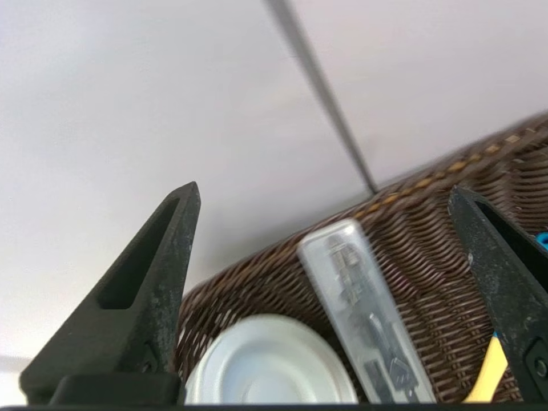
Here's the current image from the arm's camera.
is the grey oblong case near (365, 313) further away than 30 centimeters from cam No.
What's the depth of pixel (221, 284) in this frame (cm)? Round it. 25
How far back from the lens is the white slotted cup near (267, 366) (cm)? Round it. 24
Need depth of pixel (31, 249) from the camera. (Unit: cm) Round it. 23
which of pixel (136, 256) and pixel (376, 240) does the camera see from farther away pixel (376, 240)
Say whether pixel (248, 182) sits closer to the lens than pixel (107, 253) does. Yes.
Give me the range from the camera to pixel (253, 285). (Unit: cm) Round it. 26
